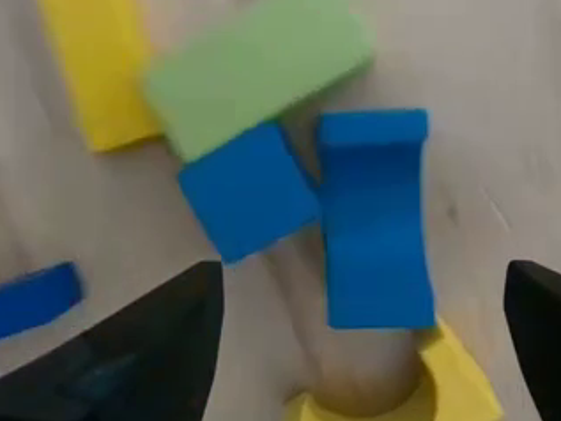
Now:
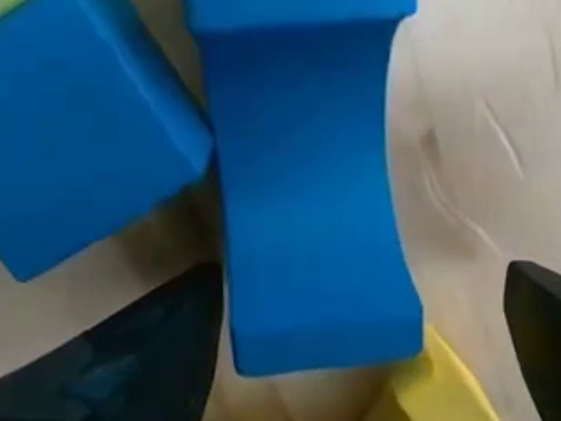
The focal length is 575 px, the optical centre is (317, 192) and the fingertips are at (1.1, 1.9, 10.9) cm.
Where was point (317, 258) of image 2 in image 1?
[377, 262]
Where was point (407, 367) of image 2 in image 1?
[427, 334]
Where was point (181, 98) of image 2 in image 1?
[308, 180]
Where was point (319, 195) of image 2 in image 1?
[380, 229]
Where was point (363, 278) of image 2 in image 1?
[402, 275]
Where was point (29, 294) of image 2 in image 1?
[231, 271]
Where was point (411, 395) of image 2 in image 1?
[428, 352]
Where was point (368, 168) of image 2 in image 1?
[404, 218]
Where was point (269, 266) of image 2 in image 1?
[352, 264]
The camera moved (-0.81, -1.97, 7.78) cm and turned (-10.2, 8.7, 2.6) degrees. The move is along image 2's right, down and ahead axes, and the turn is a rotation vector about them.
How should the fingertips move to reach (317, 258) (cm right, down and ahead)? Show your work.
Same point in image 1: (377, 262)
Lens distortion: small
Corrected for the turn = (377, 262) rotated by (10.2, -8.7, -2.6) degrees = (290, 158)
Parallax in y = 158 - 258 = -100 px
Pixels from centre = 158 - 192 = -34 px
Depth = (focal length × move down - pixels from centre × move ahead) / parallax = (575 × (-1.97) - (-34) × 7.78) / (-100) = (-1132.75 - (-264.52)) / (-100) = -868.23 / (-100) = 8.7 cm
Right of the camera = (x - centre x) × depth / focal length = (317 - 317) × 8.7 / 575 = 0.0 cm
Down from the camera = (y - centre y) × depth / focal length = (258 - 192) × 8.7 / 575 = 1.0 cm
From the fingertips = (right, down, depth) - fingertips = (0.0, 1.0, 8.7) - (1.1, 1.9, 10.9) = (-1.1, -0.9, -2.2) cm
Would the fingertips close on that exact spot? maybe
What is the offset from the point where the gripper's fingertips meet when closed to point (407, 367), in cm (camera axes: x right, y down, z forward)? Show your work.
Same point in image 1: (427, 334)
Lens distortion: small
Corrected for the turn = (427, 334) rotated by (10.2, -8.7, -2.6) degrees = (340, 224)
Parallax in y = 224 - 367 = -143 px
Pixels from centre = 224 - 192 = 32 px
Depth = (focal length × move down - pixels from centre × move ahead) / parallax = (575 × (-1.97) - 32 × 7.78) / (-143) = (-1132.75 - 248.96) / (-143) = -1381.71 / (-143) = 9.7 cm
Right of the camera = (x - centre x) × depth / focal length = (407 - 317) × 9.7 / 575 = 1.5 cm
Down from the camera = (y - centre y) × depth / focal length = (367 - 192) × 9.7 / 575 = 3.0 cm
From the fingertips = (right, down, depth) - fingertips = (1.5, 3.0, 9.7) - (1.1, 1.9, 10.9) = (0.4, 1.1, -1.2) cm
Would the fingertips close on that exact spot? yes
